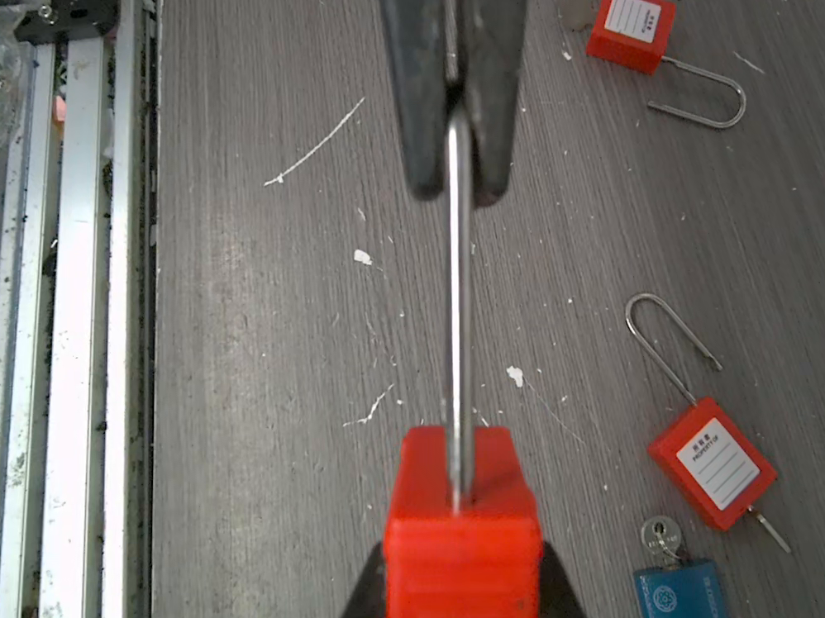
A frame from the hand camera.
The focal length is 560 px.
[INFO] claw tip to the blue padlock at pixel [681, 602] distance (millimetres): 217
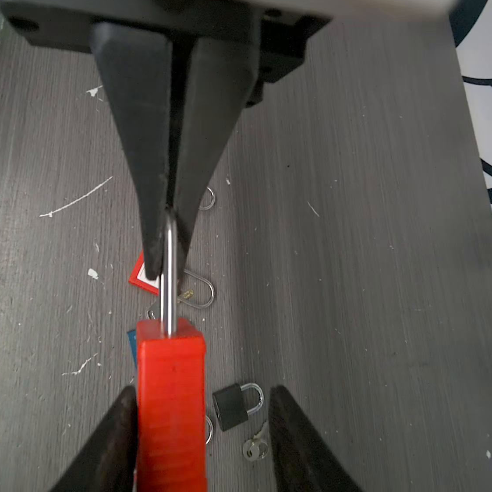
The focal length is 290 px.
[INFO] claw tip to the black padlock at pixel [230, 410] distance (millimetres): 223
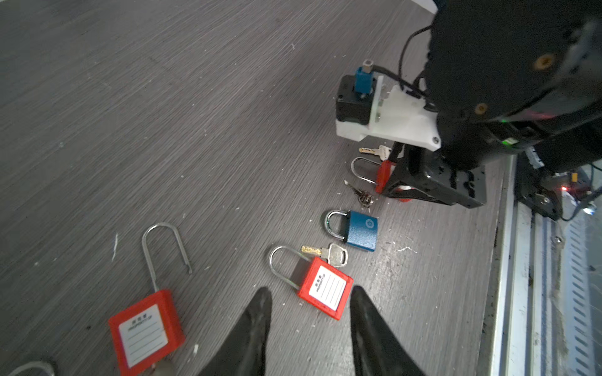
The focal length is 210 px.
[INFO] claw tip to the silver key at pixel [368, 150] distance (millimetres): 242
